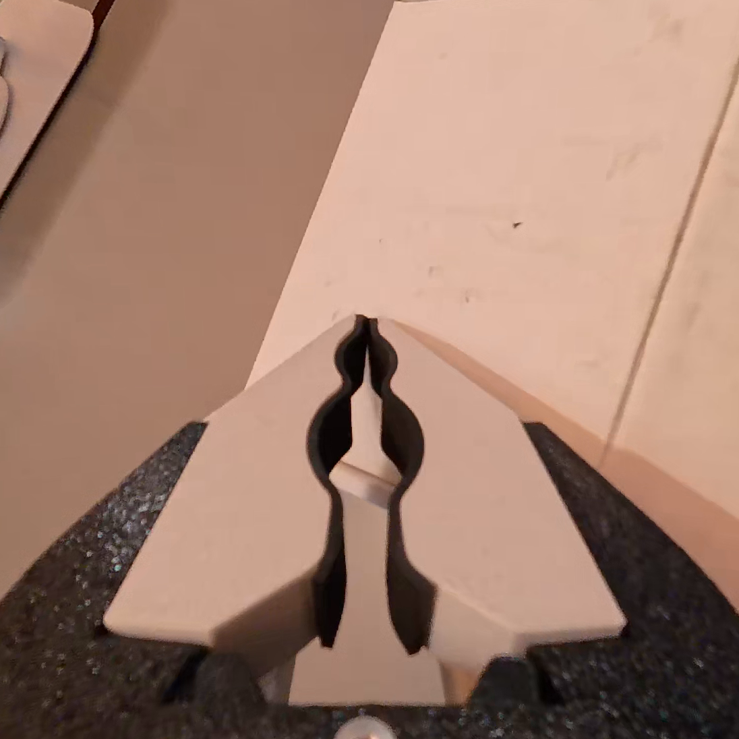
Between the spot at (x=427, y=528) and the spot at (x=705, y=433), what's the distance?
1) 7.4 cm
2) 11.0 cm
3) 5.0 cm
1
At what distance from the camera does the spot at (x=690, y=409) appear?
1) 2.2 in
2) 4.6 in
2
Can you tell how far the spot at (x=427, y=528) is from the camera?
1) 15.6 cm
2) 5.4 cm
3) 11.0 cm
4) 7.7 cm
4
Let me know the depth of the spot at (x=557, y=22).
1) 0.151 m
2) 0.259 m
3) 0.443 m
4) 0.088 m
1
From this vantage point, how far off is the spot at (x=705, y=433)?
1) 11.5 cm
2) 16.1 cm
1
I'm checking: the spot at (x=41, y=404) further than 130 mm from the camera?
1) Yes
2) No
1
